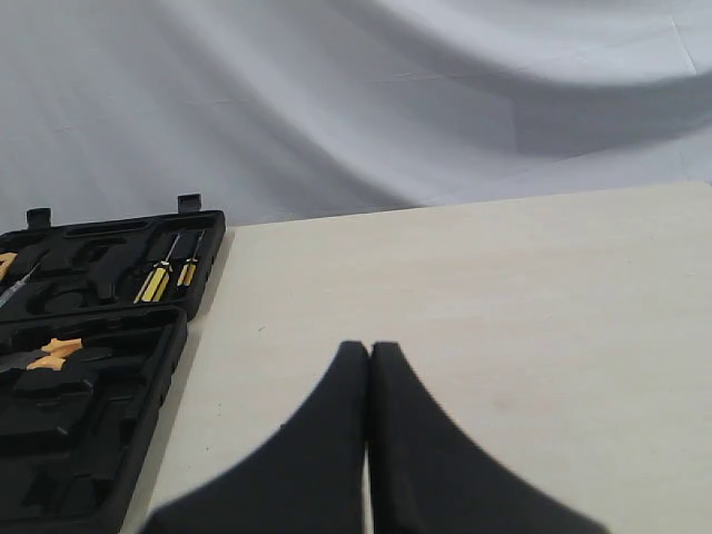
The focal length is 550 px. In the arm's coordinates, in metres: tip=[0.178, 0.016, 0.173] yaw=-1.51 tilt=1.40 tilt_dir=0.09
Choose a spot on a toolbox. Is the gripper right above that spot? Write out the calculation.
Toolbox: at (135, 439)
Spot straight below the gripper: below the picture
Offset right in the picture ≈ -0.163 m
Offset up in the picture ≈ 0.157 m
Picture right, in the arm's axes = (cos(yaw), sin(yaw)) = (cos(-1.51), sin(-1.51)) = (0.061, -0.998)
Picture up, in the arm's axes = (-sin(yaw), cos(yaw)) = (0.998, 0.061)
Move = offset right * picture right + offset up * picture up = -0.163 * (0.061, -0.998) + 0.157 * (0.998, 0.061) = (0.147, 0.172) m
New position = tip + move = (0.178, 0.016) + (0.147, 0.172) = (0.325, 0.188) m
Distance to move = sqrt(0.147^2 + 0.172^2) = 0.226 m
Lined up (within 0.02 m)? 0.226 >= 0.02, so no
